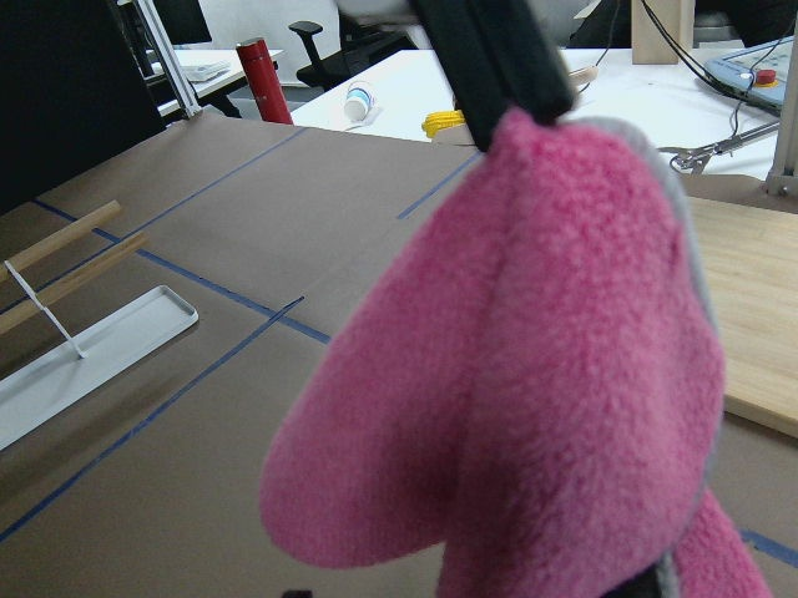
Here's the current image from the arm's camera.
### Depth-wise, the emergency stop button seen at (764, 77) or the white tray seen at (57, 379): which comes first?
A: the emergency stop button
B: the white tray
B

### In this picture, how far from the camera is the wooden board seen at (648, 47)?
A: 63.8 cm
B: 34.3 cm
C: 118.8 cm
C

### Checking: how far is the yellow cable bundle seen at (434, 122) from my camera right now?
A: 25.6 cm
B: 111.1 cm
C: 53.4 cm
B

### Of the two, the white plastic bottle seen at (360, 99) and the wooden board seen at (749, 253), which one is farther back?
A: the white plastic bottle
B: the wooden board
A

